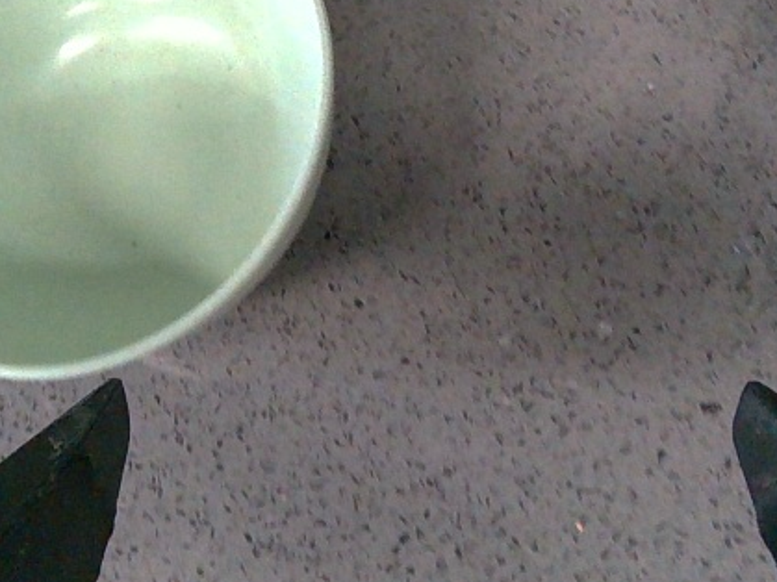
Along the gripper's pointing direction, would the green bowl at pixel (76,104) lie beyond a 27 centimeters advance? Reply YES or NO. NO
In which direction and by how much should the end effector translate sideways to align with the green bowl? left 9.7 centimeters
